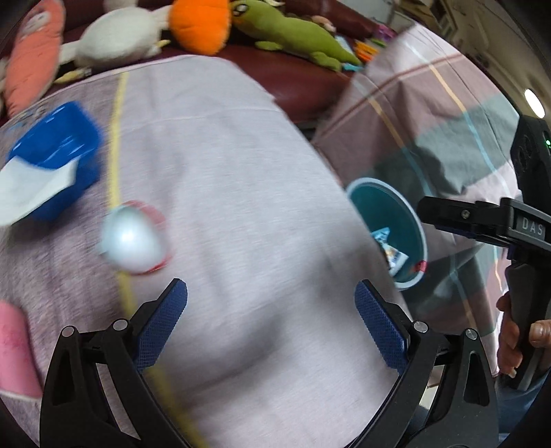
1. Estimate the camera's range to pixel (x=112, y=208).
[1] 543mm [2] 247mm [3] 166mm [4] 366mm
3
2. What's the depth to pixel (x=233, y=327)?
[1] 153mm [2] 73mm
1
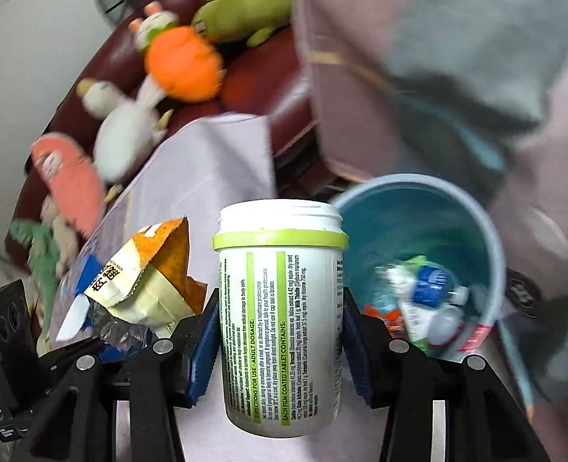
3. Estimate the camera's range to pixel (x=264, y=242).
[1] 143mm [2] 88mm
2
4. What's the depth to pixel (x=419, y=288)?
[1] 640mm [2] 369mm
2
